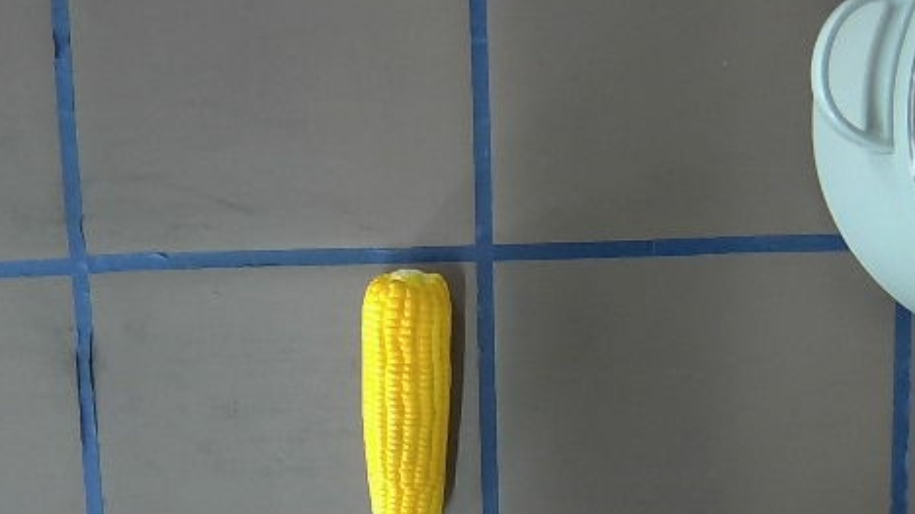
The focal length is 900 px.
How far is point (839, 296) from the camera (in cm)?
52.1
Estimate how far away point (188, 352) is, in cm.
54.0
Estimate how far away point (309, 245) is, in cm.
53.1
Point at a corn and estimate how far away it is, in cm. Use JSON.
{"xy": [407, 428], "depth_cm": 49.4}
